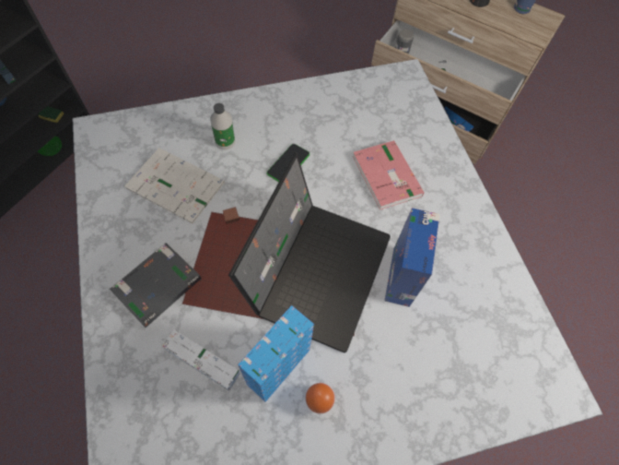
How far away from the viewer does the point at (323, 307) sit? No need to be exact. 1.2 m
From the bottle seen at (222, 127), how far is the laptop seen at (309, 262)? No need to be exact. 0.5 m
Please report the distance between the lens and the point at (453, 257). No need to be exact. 1.3 m
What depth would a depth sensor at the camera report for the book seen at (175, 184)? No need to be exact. 1.3 m
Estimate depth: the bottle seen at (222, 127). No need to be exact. 1.3 m
